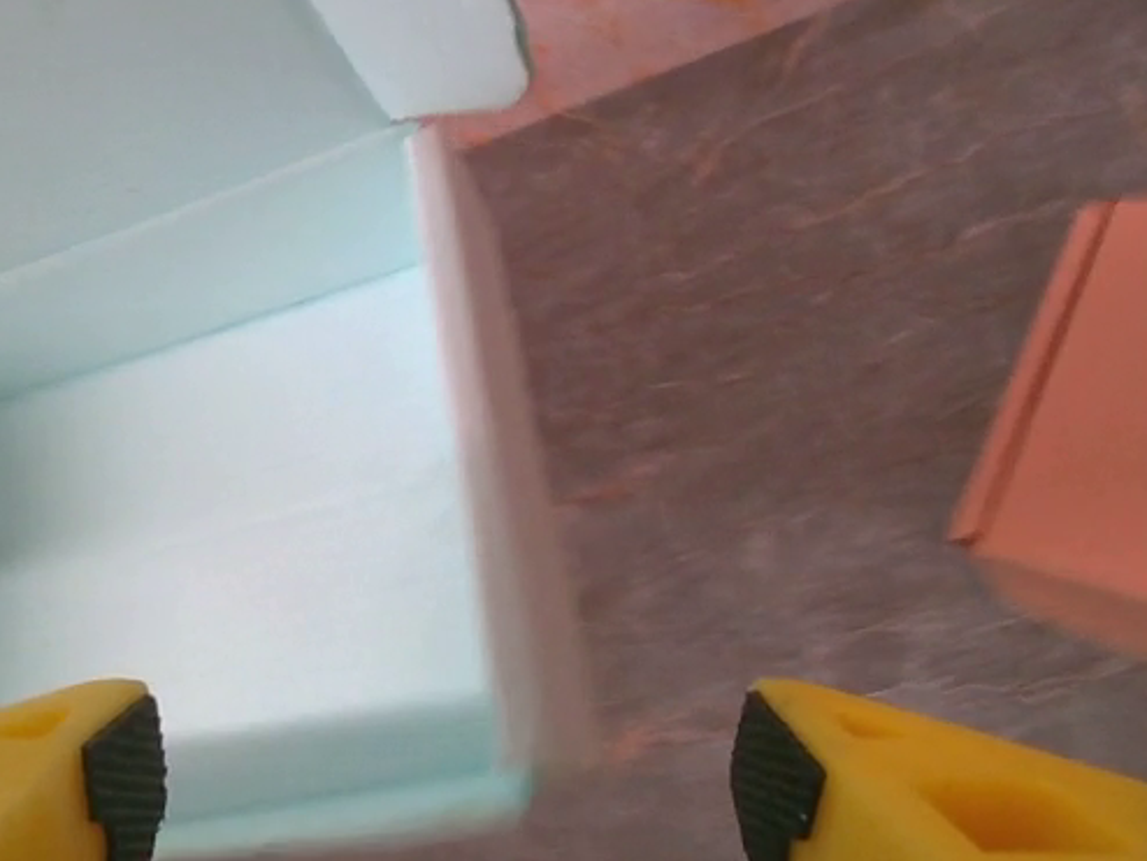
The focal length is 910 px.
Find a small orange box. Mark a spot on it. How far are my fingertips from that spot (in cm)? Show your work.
Where the fingertips would meet: at (449, 721), depth ≈ 9.3 cm
Small orange box: at (1087, 411), depth ≈ 21.3 cm
Forward = object depth - fingertip depth = 21.3 - 9.3 = 12.0 cm
Right of the fingertips ≈ 15.2 cm
Down from the fingertips ≈ -2.8 cm
Distance = √(forward² + right² + down²) = √(12.0² + 15.2² + (-2.8)²) = 19.6 cm
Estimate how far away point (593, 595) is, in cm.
34.2
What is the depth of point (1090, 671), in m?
0.222
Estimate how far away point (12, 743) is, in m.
0.075
